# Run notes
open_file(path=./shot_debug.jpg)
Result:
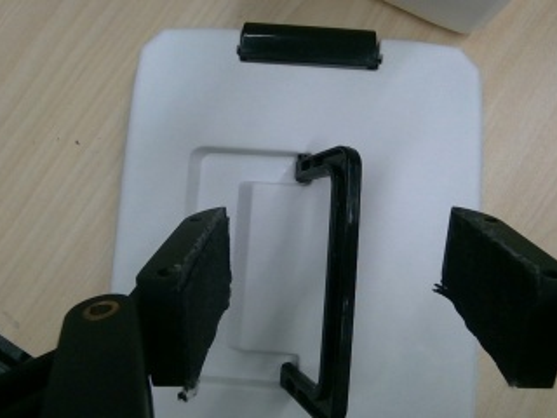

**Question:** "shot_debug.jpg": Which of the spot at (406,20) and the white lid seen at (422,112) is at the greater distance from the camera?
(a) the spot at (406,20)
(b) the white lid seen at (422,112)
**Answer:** a

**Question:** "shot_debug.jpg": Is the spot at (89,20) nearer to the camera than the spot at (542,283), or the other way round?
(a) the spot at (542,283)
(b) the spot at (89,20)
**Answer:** a

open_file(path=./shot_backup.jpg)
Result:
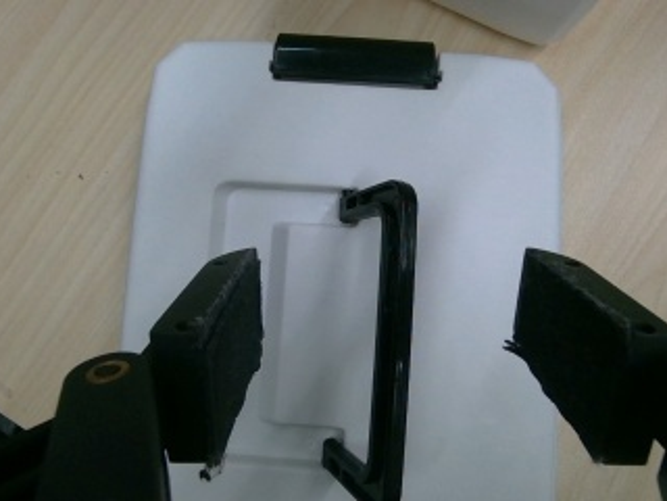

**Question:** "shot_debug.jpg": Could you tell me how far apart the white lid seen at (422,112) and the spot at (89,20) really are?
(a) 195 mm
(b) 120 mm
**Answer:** a

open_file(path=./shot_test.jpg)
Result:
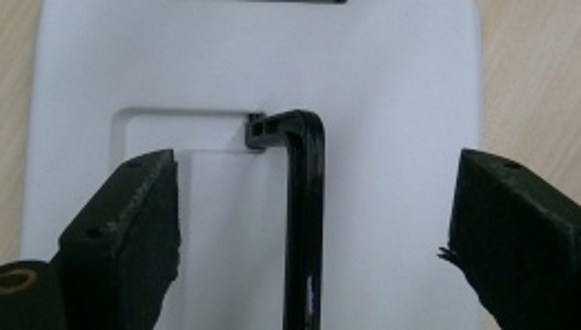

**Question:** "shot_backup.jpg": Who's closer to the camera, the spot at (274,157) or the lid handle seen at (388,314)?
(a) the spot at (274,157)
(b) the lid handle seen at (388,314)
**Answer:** b

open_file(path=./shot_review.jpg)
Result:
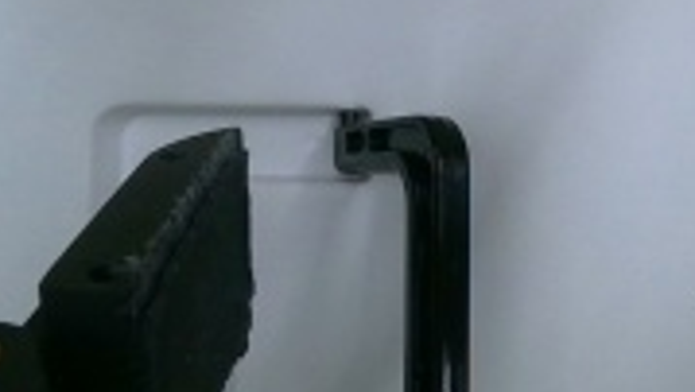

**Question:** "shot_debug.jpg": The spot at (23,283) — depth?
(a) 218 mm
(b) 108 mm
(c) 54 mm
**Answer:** a

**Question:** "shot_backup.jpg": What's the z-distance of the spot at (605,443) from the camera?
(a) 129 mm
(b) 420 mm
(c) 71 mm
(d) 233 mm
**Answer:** c

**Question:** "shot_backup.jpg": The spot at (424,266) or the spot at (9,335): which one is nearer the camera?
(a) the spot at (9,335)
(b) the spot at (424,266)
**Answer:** b

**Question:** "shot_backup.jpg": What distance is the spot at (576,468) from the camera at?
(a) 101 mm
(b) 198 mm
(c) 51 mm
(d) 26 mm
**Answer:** b

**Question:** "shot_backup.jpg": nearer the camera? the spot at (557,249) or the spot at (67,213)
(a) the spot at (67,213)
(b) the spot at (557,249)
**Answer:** b

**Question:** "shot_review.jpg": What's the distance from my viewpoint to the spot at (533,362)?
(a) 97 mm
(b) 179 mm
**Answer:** b

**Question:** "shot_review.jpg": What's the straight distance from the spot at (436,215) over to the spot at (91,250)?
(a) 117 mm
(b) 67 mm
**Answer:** b

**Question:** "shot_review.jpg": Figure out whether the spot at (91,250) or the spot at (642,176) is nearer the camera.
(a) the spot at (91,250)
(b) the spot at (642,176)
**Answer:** a

